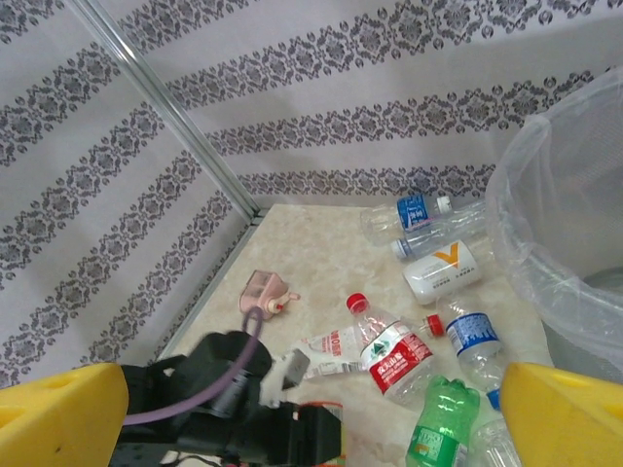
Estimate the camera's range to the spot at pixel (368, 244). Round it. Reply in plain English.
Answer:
It's 30 inches away.
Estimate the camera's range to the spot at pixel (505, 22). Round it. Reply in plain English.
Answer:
It's 17 inches away.
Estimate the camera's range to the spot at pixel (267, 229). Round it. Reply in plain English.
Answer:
It's 37 inches away.
